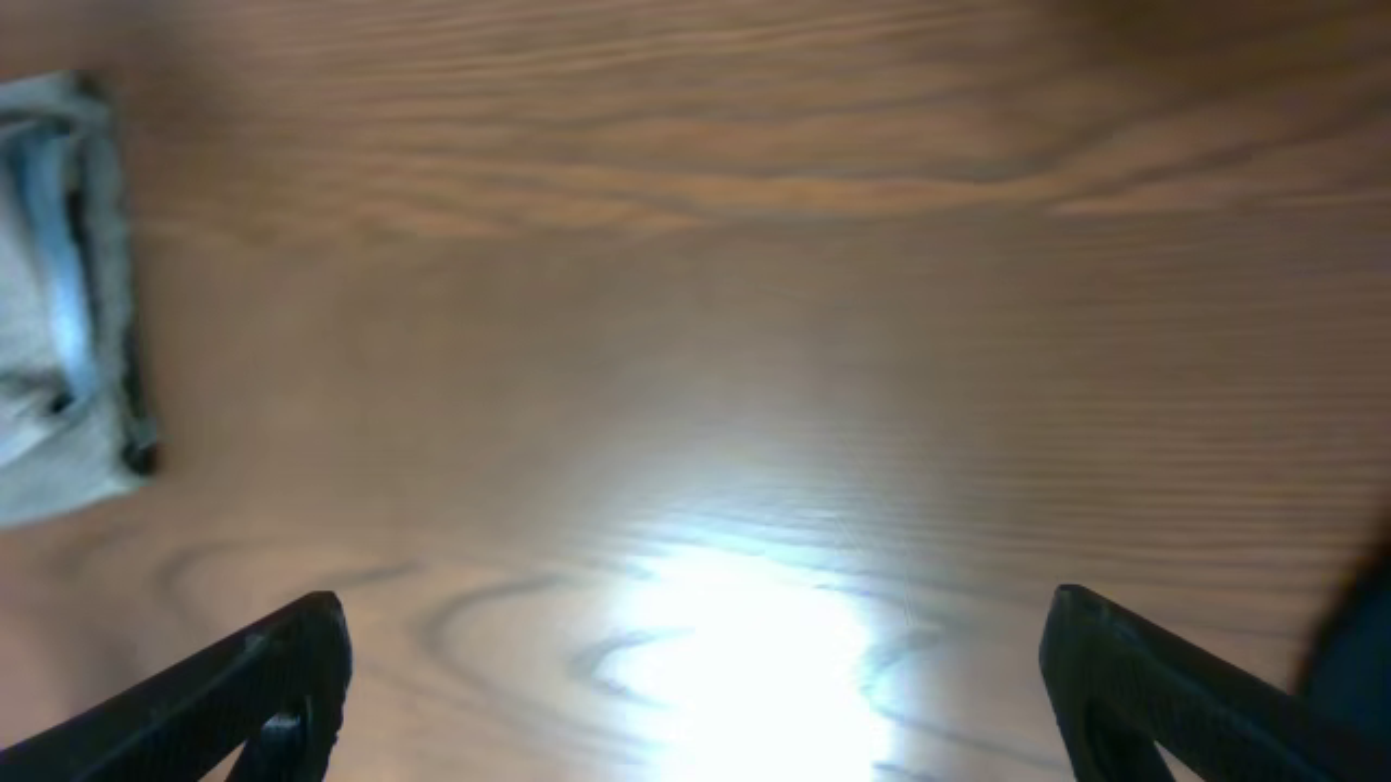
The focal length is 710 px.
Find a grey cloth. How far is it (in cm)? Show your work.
Location: (74, 424)
Edges: (76, 79), (76, 507)
Size in pixels = 507 − 79 = 428 px
Actual size ≈ 27.1 cm
Distance = focal length × actual size ÷ size in pixels = 710 × 27.1 ÷ 428 = 45.0 cm
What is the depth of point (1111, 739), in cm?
8.3
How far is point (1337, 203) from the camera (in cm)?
25.5
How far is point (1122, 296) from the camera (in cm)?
27.8
